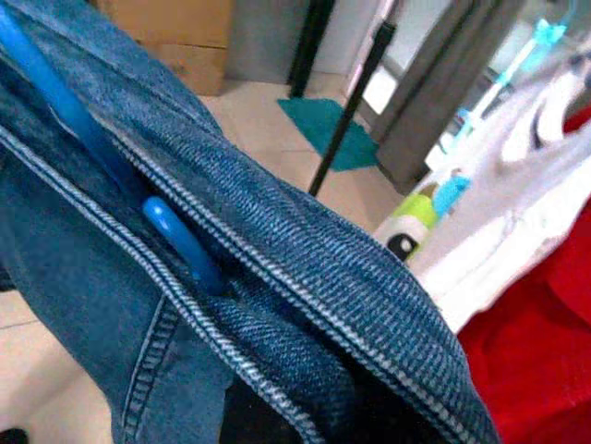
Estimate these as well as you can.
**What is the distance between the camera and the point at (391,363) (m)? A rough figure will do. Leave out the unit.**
0.06

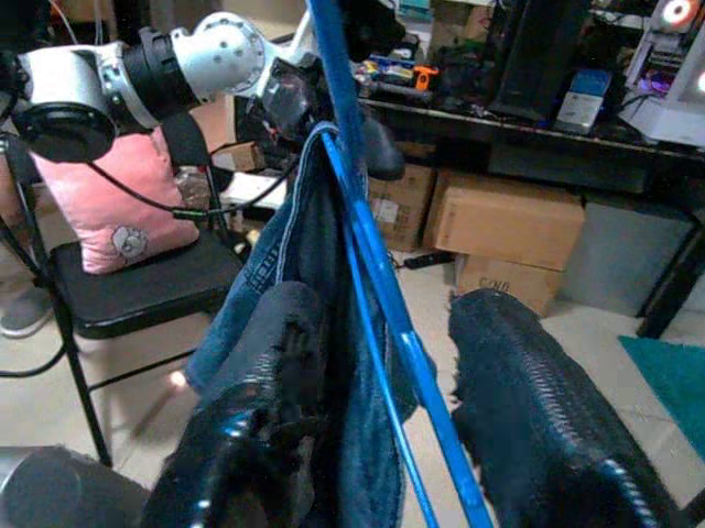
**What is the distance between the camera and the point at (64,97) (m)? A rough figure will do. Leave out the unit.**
0.30

